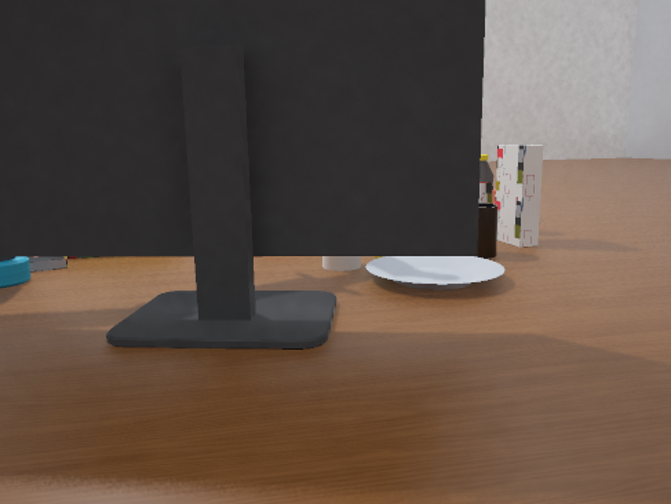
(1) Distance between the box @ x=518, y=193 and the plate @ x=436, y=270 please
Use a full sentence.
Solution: distance from the box @ x=518, y=193 to the plate @ x=436, y=270 is roughly 10.8 inches
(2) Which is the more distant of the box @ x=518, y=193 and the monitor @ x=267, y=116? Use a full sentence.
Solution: Depth comparison of the box @ x=518, y=193 and the monitor @ x=267, y=116: the farther is the box.
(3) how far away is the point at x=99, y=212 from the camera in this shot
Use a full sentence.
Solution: From the viewpoint of this photo, the point at x=99, y=212 is 22.3 inches away.
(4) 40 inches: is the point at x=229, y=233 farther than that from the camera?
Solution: no
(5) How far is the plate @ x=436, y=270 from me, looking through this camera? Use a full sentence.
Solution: Relative to the camera, the plate @ x=436, y=270 sits at a depth of 30.5 inches.
